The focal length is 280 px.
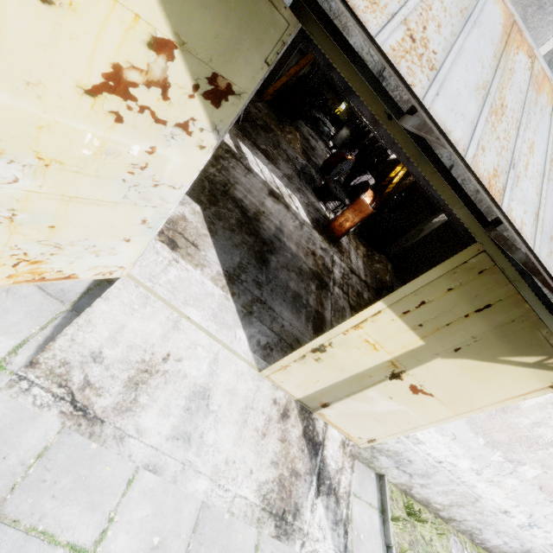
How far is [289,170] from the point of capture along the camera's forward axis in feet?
46.0

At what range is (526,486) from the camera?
214 inches

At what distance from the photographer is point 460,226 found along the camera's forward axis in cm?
342

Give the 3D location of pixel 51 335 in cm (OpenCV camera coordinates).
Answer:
(-291, 76, 357)

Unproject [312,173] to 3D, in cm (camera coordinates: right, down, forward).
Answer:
(205, -591, 1582)

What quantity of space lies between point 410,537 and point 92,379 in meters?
6.63

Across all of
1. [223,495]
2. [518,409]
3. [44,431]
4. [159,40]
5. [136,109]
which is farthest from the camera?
[518,409]

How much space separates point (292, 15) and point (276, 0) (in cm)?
21

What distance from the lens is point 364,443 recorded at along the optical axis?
564 cm

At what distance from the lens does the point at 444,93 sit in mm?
1279

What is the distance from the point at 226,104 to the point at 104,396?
3696 millimetres

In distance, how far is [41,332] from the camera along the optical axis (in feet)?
11.6

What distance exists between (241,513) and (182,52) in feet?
17.5

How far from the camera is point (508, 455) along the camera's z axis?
5.02 metres

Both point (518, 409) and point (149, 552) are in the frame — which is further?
point (518, 409)

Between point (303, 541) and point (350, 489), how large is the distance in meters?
1.33

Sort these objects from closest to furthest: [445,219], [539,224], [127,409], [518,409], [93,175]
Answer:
[539,224], [93,175], [127,409], [518,409], [445,219]

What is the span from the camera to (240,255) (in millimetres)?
6777

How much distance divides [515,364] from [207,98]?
5046 mm

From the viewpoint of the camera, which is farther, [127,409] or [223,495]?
[223,495]

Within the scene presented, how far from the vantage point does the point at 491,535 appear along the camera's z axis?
6852mm

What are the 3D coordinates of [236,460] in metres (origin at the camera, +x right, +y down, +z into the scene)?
(-0.60, 2.76, 4.14)
